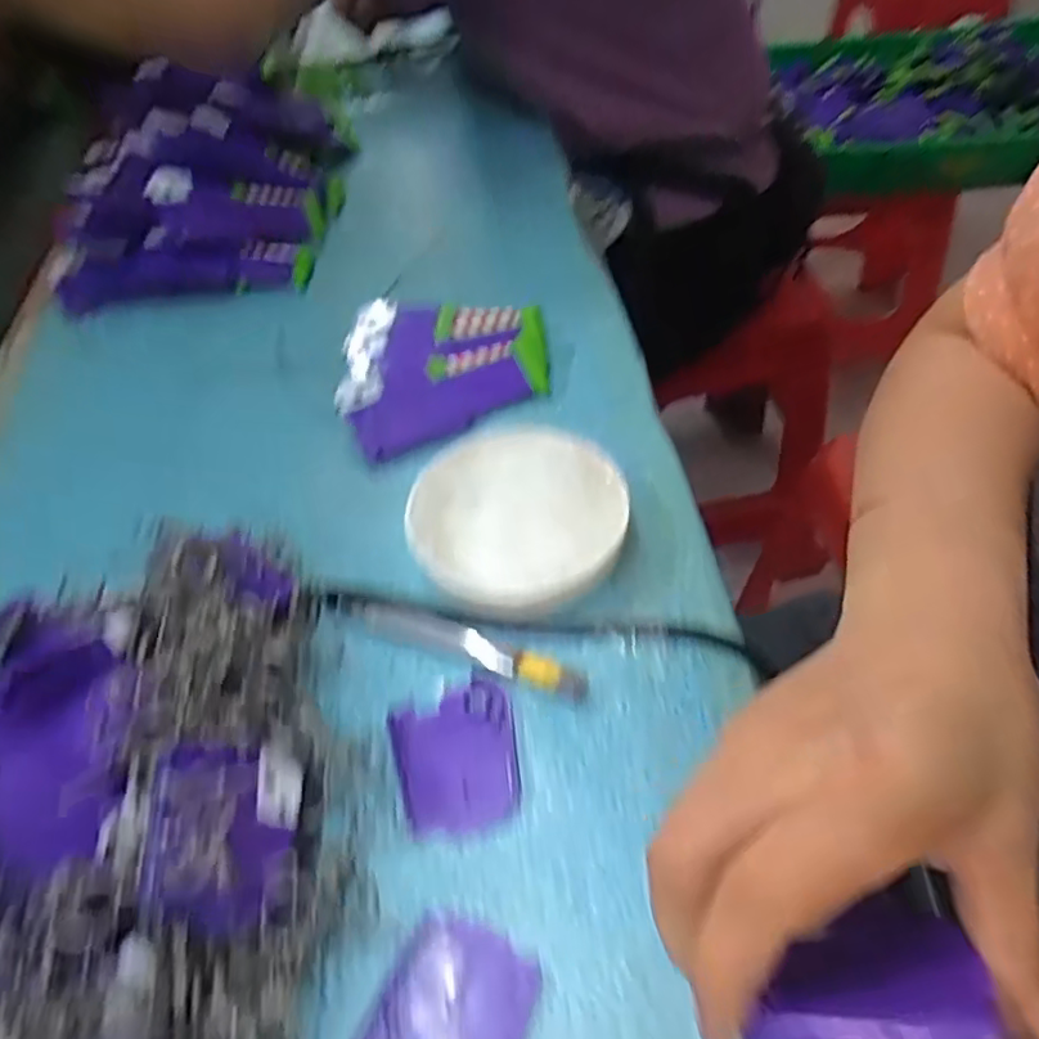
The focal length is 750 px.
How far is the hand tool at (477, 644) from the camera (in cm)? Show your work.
Edge pixels: (340, 603), (586, 688)
Actual size across the view ≈ 12.0 cm
Apparent size = √((586 - 340)² + (688 - 603)²) = 260 px
Distance = focal length × actual size / apparent size = 750 × 12.0 / 260 = 34.6 cm
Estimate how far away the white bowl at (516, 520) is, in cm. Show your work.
Edge pixels: (403, 518), (630, 518)
Actual size across the view ≈ 11.3 cm
Apparent size = 630 - 403 = 227 px
Distance = focal length × actual size / apparent size = 750 × 11.3 / 227 = 37.3 cm
